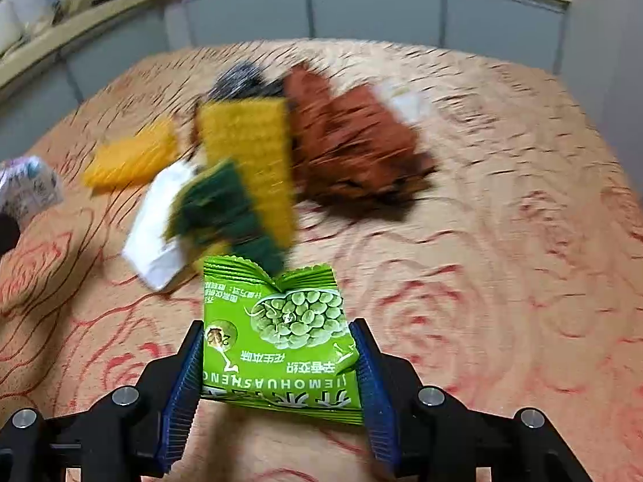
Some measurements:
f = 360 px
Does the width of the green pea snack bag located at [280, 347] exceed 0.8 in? yes
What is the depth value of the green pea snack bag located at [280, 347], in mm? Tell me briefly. The green pea snack bag located at [280, 347] sits 100 mm from the camera.
